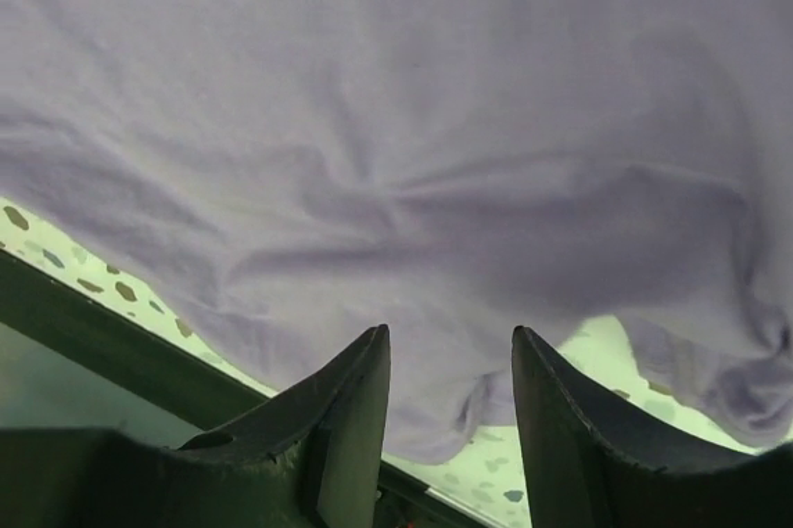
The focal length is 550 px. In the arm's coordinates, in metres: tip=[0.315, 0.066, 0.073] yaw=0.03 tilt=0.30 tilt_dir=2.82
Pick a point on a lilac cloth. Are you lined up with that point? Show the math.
Lilac cloth: at (454, 137)
Spot straight below the gripper: (503, 198)
Offset right in the picture ≈ -0.018 m
Offset up in the picture ≈ 0.022 m
Picture right, in the arm's axes = (cos(yaw), sin(yaw)) = (cos(0.03), sin(0.03)) = (1.000, 0.030)
Picture up, in the arm's axes = (-sin(yaw), cos(yaw)) = (-0.030, 1.000)
Move = offset right × picture right + offset up × picture up = -0.018 × (1.000, 0.030) + 0.022 × (-0.030, 1.000) = (-0.019, 0.021) m
Target = tip + move = (0.315, 0.066) + (-0.019, 0.021) = (0.296, 0.087) m
Length of the move = √((-0.019)² + 0.021²) = 0.028 m
Lined up (within 0.02 m)? 0.028 ≥ 0.02, so no
